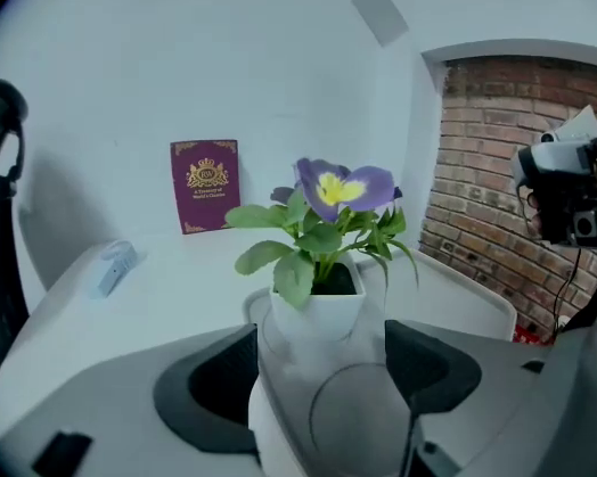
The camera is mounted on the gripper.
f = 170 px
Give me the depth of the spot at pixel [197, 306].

approx. 19.4 centimetres

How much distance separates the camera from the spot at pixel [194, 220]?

approx. 39.8 centimetres

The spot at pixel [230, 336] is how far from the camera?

approx. 6.6 centimetres

